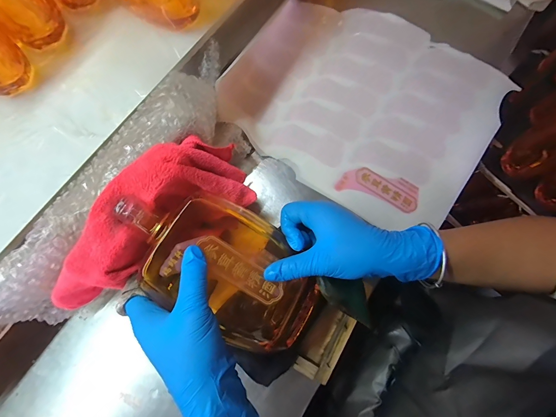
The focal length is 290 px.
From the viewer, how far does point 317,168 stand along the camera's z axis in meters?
0.390

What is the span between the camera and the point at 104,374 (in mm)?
341

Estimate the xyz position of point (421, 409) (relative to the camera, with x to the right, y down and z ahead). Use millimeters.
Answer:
(107, 150, 213)

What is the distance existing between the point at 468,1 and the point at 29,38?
1.995 ft

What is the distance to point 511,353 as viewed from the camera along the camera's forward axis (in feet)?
0.685

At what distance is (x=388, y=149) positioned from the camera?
1.303 ft

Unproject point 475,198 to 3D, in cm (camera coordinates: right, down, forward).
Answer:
(46.1, -2.3, 66.7)

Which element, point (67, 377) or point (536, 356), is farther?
point (67, 377)

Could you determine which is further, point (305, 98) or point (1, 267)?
point (305, 98)

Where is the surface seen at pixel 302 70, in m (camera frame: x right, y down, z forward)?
(0.036, -0.207, 0.428)

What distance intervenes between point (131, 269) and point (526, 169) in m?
0.624

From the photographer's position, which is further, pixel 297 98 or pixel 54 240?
pixel 297 98

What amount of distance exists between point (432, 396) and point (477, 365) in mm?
41

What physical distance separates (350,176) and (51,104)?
34.7 cm

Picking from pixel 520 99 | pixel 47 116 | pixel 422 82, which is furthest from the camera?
pixel 520 99

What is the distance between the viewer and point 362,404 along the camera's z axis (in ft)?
1.098

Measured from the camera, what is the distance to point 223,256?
0.837 feet

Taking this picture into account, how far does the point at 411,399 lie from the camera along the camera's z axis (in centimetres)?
23.1

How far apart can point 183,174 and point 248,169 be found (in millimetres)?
164

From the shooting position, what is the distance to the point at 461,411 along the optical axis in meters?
0.185

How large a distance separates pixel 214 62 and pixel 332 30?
225mm

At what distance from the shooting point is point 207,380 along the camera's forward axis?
0.209 meters

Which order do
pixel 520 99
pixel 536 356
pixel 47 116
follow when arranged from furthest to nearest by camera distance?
pixel 520 99 → pixel 47 116 → pixel 536 356
